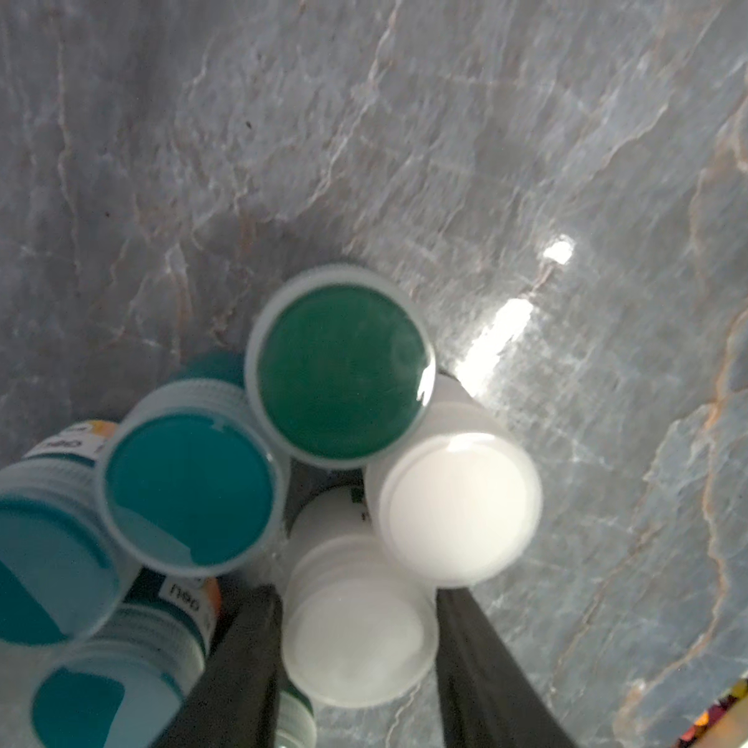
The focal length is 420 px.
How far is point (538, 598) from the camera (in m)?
0.130
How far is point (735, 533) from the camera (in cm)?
13.0
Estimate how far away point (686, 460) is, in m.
0.121
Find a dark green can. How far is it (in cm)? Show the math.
Location: (343, 369)
Endpoints: (263, 431), (411, 302)
Size in the image = sqrt((411 - 263)^2 + (431 - 302)^2) = 196 px
Real size: about 3.3 cm
Distance = focal length * real size / size in the image = 420 * 3.3 / 196 = 7.1 cm
